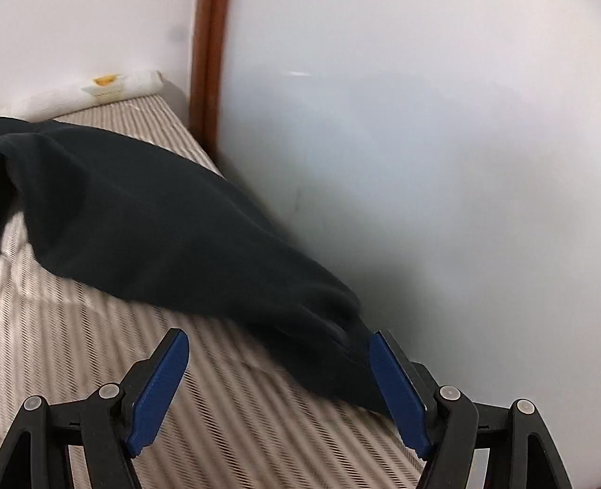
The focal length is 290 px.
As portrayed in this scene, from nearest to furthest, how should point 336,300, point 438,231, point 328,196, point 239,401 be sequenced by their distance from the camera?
point 239,401 < point 336,300 < point 438,231 < point 328,196

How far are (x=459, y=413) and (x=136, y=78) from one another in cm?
60.7

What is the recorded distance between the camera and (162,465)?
0.326 ft

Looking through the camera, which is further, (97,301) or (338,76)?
(338,76)

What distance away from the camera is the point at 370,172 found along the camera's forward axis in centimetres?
27.3

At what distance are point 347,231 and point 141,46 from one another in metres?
0.51

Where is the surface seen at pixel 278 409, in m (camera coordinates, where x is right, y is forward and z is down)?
(-0.010, 0.139, 0.090)

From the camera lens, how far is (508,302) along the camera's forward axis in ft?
0.60

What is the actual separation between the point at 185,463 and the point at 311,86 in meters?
0.35

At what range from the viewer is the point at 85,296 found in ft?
0.52

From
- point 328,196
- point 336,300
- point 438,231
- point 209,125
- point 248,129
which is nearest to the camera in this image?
point 336,300

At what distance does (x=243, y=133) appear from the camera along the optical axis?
443 millimetres

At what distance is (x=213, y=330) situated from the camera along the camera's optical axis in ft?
0.55

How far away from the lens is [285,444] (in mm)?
125

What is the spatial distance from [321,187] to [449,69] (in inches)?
8.01

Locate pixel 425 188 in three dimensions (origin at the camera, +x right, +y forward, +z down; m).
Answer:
(0.107, 0.228, -0.048)

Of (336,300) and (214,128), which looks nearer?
(336,300)

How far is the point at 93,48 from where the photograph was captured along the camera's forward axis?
1.087 feet

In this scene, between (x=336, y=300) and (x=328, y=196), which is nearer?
(x=336, y=300)

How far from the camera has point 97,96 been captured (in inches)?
14.29

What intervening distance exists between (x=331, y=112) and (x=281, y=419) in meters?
0.28

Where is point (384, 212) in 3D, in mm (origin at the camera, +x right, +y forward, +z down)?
(82, 275, -32)

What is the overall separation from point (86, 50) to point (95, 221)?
17.01 inches
